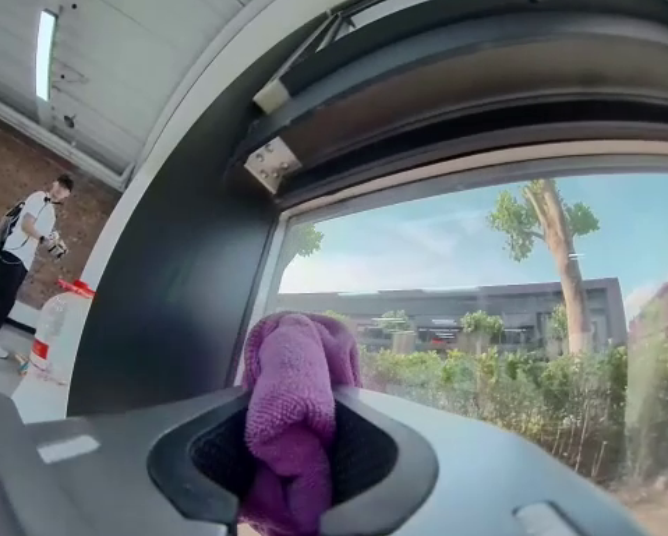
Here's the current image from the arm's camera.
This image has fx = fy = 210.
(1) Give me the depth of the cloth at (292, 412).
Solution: 67 millimetres.
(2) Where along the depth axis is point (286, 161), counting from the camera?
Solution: 203 millimetres.
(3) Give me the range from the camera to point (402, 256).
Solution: 176 millimetres.
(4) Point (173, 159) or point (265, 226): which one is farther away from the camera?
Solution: Point (265, 226).
